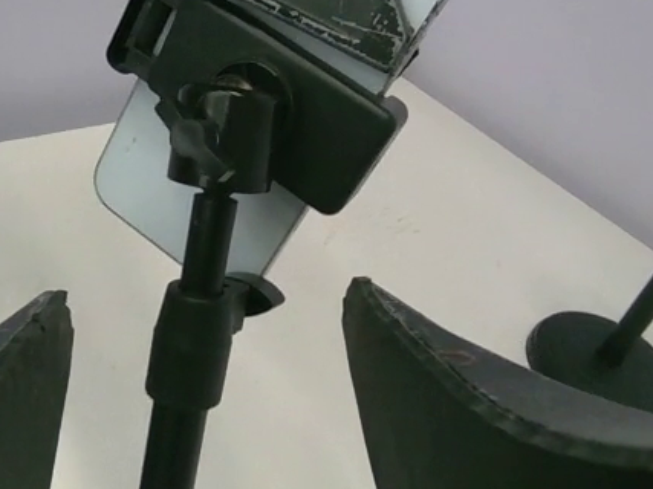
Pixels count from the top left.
The spot at pixel <230, 185> and the spot at pixel <612, 390>: distance? Give it in mm.
=> 472 millimetres
The spot at pixel <571, 246> and the spot at pixel <467, 443>: distance? Give it in mm.
=> 678 millimetres
The spot at pixel <155, 107> and the spot at pixel <75, 242>: distance? Give it in mm.
=> 397 millimetres
How far does the spot at pixel <467, 443> lie from the point of view of this shot? Give it in mm.
=> 81 millimetres
